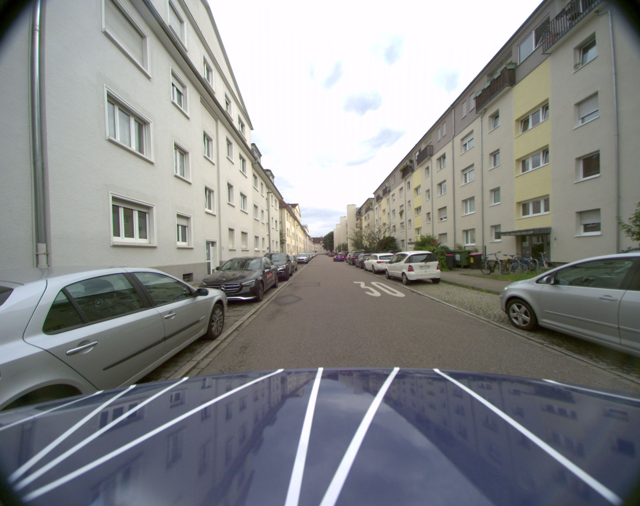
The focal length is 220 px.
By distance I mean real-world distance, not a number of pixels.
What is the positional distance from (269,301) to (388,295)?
14.8ft

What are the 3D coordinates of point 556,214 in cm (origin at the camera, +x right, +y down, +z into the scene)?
(1293, -223, 1235)

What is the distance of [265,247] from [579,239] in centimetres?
2418

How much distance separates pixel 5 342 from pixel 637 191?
1714cm

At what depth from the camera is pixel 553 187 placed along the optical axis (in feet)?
40.9

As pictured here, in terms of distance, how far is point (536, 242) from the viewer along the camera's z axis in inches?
585

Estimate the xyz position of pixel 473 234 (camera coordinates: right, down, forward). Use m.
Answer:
(13.36, -1.89, 19.77)

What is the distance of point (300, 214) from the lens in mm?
70464

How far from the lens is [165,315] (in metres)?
3.15

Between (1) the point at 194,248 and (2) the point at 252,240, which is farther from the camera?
(2) the point at 252,240

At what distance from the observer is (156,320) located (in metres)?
2.75

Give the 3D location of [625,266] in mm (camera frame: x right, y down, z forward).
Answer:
(4157, 146, 3071)

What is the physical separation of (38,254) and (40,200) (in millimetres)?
1212

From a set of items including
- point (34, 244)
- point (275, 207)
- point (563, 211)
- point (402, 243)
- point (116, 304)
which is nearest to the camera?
point (116, 304)

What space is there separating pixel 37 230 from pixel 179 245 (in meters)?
5.21

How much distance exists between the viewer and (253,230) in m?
21.1

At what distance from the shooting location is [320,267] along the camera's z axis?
24757 mm

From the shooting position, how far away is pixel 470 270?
15.6 metres

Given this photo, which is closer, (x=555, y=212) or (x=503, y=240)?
(x=555, y=212)

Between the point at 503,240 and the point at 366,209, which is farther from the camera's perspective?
the point at 366,209

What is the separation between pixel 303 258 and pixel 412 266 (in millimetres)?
23807

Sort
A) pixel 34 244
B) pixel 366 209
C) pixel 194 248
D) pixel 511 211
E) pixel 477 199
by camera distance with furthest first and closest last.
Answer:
pixel 366 209 → pixel 477 199 → pixel 511 211 → pixel 194 248 → pixel 34 244

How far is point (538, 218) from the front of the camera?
13.4 meters
